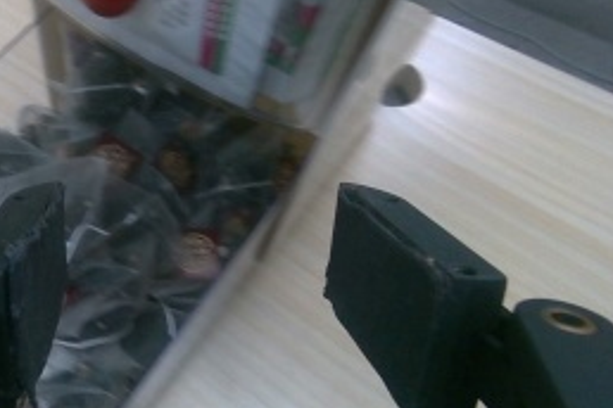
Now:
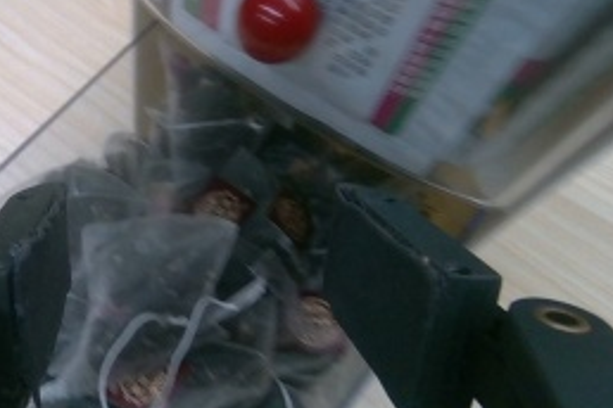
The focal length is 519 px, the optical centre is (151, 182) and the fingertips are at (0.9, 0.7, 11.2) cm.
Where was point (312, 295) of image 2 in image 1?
[194, 231]
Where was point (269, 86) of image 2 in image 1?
[123, 41]
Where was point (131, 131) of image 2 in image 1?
[45, 106]
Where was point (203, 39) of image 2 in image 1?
[76, 9]
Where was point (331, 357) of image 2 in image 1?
[208, 282]
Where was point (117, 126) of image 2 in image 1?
[29, 100]
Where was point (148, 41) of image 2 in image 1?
[49, 22]
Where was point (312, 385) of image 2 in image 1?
[195, 307]
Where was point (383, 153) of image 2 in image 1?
[216, 91]
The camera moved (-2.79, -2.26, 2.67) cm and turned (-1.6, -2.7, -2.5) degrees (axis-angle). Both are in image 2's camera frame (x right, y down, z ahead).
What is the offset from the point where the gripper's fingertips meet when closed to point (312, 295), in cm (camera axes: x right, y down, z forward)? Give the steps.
Match in image 1: (194, 231)
Lens distortion: small
Corrected for the turn = (194, 231) rotated by (1.6, 2.7, 2.5) degrees = (217, 219)
Shift in x = 217 - 312 = -95 px
Pixels from centre = 217 - 151 = 66 px
Depth = (focal length * move right - pixels from centre * move ahead) / shift = (519 * (-2.79) - 66 * 2.67) / (-95) = (-1448.01 - 176.22) / (-95) = -1624.23 / (-95) = 17.1 cm
Right of the camera = (x - centre x) * depth / focal length = (312 - 151) * 17.1 / 519 = 5.3 cm
Down from the camera = (y - centre y) * depth / focal length = (295 - 182) * 17.1 / 519 = 3.7 cm
Offset = (right, down, depth) - fingertips = (5.3, 3.7, 17.1) - (0.9, 0.7, 11.2) = (4.4, 3.0, 5.9) cm
Is that point where the fingertips would close? no
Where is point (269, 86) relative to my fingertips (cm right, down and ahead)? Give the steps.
Match in image 1: (123, 41)
Lens distortion: small
Corrected for the turn = (123, 41) rotated by (1.6, 2.7, 2.5) degrees = (154, 25)
Shift in x = 154 - 269 = -115 px
Pixels from centre = 154 - 151 = 3 px
Depth = (focal length * move right - pixels from centre * move ahead) / shift = (519 * (-2.79) - 3 * 2.67) / (-115) = (-1448.01 - 8.01) / (-115) = -1456.02 / (-115) = 12.7 cm
Right of the camera = (x - centre x) * depth / focal length = (269 - 151) * 12.7 / 519 = 2.9 cm
Down from the camera = (y - centre y) * depth / focal length = (86 - 182) * 12.7 / 519 = -2.3 cm
Offset = (right, down, depth) - fingertips = (2.9, -2.3, 12.7) - (0.9, 0.7, 11.2) = (2.0, -3.0, 1.5) cm
Is that point where the fingertips would close? no
